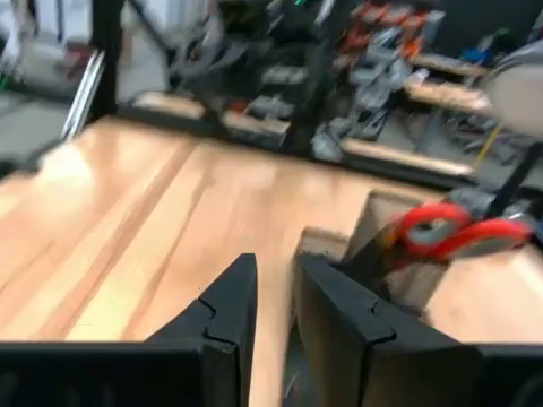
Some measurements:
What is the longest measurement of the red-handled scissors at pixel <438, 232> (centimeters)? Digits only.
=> 7.4
